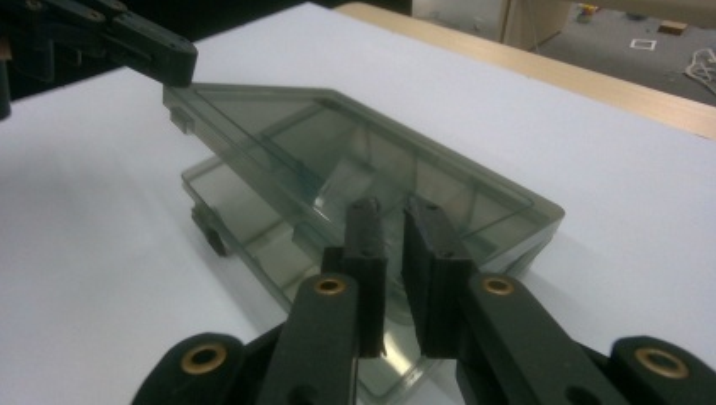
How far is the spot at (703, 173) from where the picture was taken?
Approximately 26.5 centimeters
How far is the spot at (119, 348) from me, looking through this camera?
Approximately 20.7 centimeters
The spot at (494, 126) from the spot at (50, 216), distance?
Approximately 37.5 centimeters
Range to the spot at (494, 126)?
Approximately 32.6 centimeters
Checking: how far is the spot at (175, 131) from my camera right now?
Approximately 35.8 centimeters
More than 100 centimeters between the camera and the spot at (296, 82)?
No
